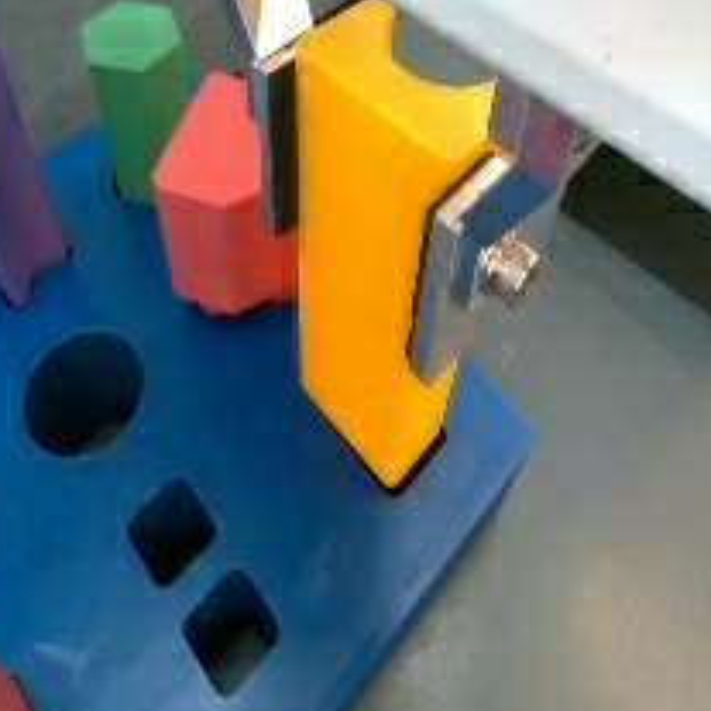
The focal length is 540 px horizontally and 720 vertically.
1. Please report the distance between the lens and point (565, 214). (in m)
0.343 metres.
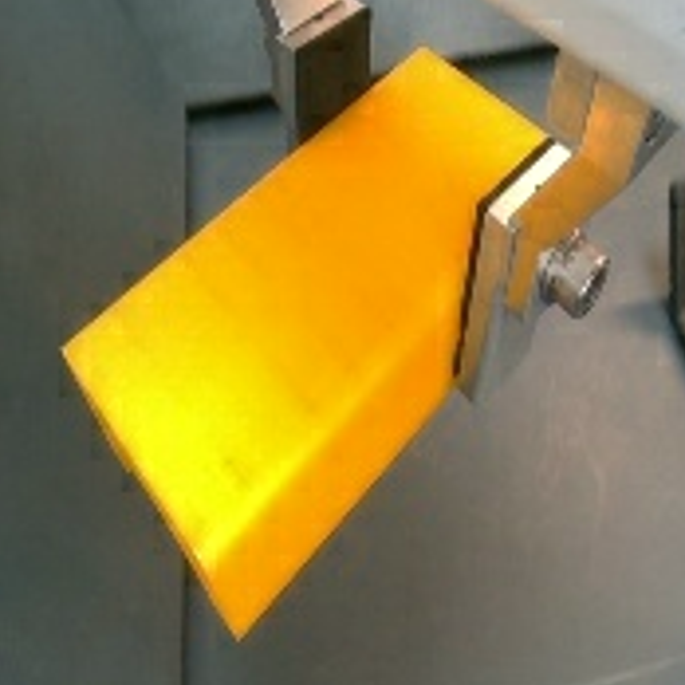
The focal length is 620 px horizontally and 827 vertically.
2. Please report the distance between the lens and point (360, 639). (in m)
0.204 metres.
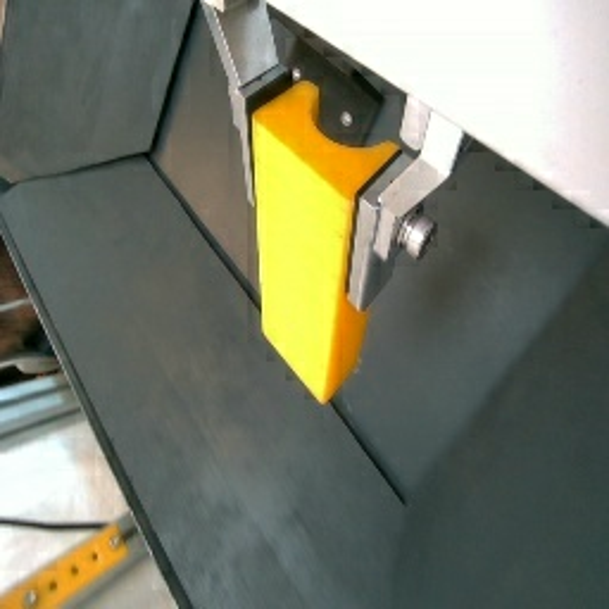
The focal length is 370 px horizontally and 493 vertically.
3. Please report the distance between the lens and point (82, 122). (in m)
0.528 metres.
